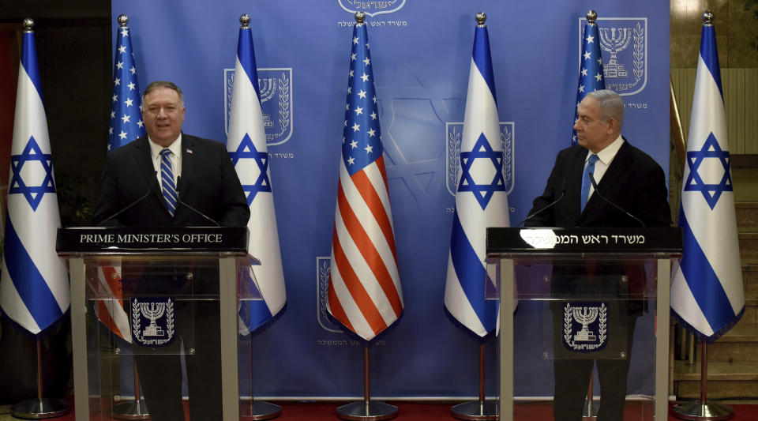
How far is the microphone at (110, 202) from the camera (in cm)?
301.0
